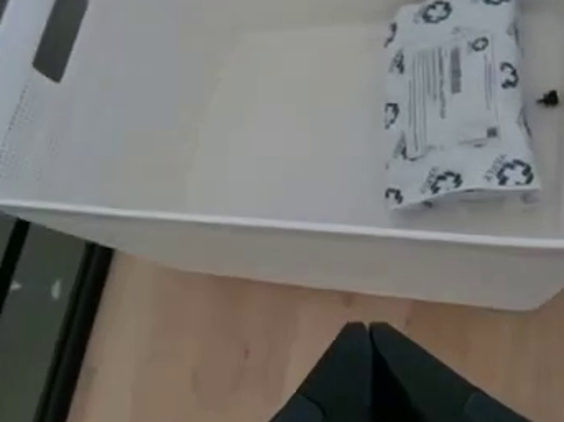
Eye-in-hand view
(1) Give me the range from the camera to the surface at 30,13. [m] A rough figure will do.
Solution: 0.38m
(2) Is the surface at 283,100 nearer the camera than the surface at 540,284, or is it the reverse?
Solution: the surface at 540,284
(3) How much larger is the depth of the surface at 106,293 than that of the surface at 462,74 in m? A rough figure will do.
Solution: 0.11m
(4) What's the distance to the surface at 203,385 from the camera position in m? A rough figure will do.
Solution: 0.45m
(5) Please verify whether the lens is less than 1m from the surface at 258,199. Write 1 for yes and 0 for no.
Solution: 1
